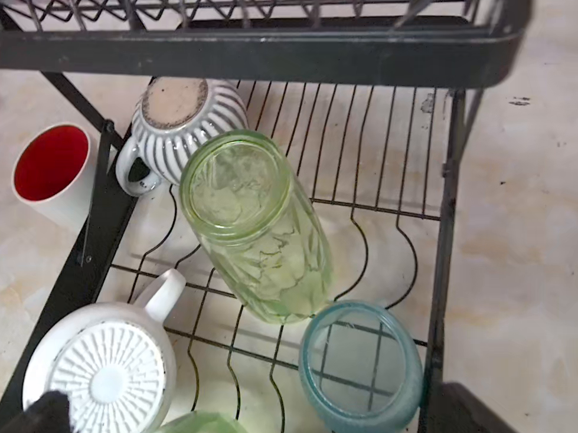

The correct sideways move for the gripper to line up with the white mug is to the left.
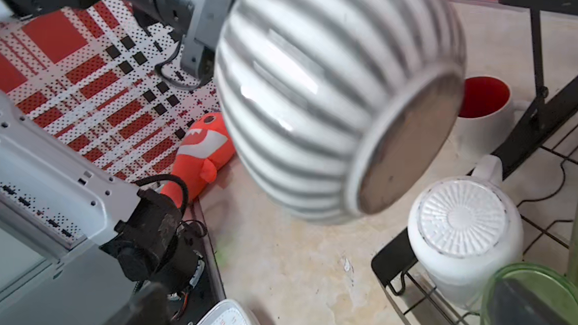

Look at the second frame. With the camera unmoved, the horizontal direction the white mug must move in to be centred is left.
